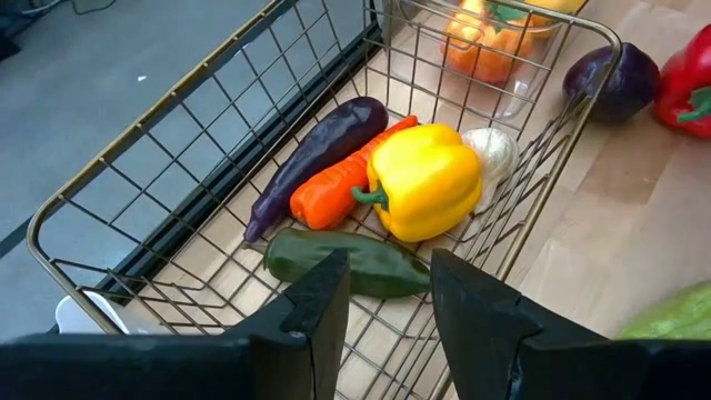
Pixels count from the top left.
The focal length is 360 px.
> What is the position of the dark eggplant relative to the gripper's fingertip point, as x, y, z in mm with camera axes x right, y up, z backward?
-43, 58, -186
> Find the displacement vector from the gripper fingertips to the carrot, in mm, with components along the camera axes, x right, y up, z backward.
-25, 33, -169
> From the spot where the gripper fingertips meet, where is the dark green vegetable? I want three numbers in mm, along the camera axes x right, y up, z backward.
2, -28, -145
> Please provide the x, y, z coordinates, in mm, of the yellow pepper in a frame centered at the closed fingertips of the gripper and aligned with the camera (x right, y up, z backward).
35, 35, -126
